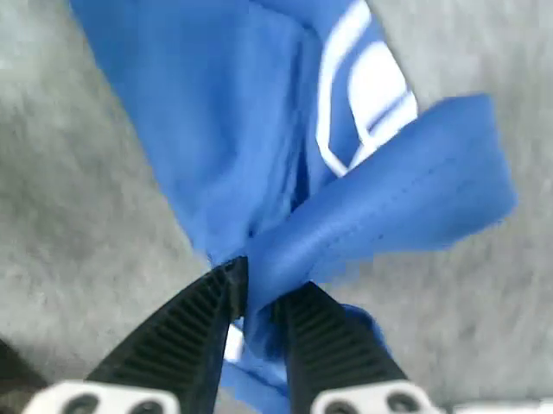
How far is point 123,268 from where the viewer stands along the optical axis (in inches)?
9.07

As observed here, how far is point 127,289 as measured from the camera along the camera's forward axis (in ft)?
0.774

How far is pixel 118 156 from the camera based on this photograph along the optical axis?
206 mm

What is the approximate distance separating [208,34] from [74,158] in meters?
0.096

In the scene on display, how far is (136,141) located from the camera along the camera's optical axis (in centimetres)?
20.3

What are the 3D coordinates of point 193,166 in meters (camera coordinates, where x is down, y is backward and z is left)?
(-0.022, -0.206, 0.048)

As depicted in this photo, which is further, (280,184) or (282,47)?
(280,184)

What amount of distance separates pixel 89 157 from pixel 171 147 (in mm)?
44

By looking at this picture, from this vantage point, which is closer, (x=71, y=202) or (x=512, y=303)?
(x=71, y=202)

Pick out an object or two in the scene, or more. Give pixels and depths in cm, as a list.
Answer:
- blue shirt (234, 129): 20.0 cm

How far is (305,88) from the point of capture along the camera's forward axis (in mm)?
189

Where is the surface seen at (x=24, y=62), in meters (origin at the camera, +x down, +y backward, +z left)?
(-0.070, -0.187, 0.125)

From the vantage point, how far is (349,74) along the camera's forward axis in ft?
0.617

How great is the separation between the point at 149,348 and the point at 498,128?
196mm

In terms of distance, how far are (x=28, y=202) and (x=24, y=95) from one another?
5.8 cm

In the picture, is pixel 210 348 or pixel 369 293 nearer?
pixel 210 348

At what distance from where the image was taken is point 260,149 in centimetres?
20.2

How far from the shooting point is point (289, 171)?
8.04 inches
